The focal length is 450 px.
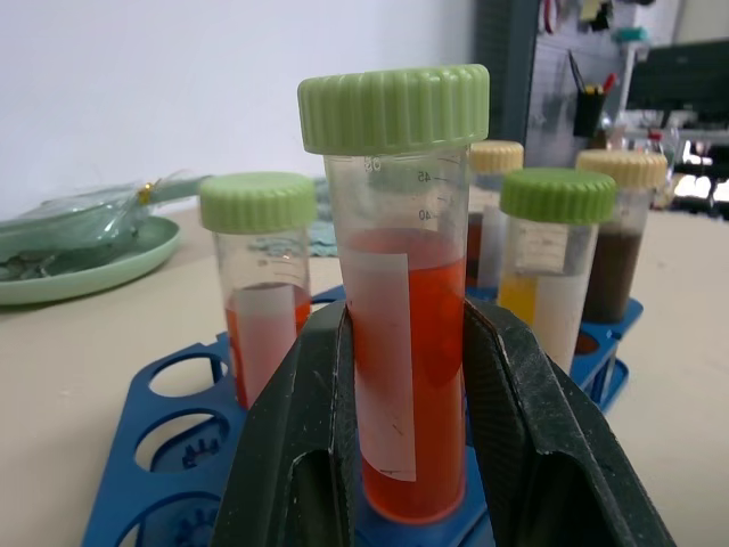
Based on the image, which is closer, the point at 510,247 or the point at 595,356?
the point at 510,247

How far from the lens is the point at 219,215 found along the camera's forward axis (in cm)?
12.7

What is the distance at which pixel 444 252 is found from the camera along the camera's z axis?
83mm

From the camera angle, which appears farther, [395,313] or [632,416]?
[632,416]

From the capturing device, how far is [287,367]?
7.4 centimetres

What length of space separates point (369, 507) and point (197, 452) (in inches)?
3.83

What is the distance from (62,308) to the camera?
0.327 meters

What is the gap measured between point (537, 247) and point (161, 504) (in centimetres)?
13.0

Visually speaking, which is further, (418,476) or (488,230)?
(488,230)

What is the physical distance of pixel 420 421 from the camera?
9.4 centimetres

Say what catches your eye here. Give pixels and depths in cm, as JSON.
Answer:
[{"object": "red test tube", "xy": [404, 377], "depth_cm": 9.0}]

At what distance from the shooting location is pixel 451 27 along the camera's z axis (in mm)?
988

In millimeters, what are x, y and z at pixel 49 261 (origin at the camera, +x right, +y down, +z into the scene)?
(-253, -13, 357)

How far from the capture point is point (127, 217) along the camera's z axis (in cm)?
38.5

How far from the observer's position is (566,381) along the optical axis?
70 millimetres

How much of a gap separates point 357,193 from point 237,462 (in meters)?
0.048

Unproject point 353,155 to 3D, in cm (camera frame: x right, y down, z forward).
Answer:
(-0.2, -2.1, 7.6)

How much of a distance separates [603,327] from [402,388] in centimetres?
14.4
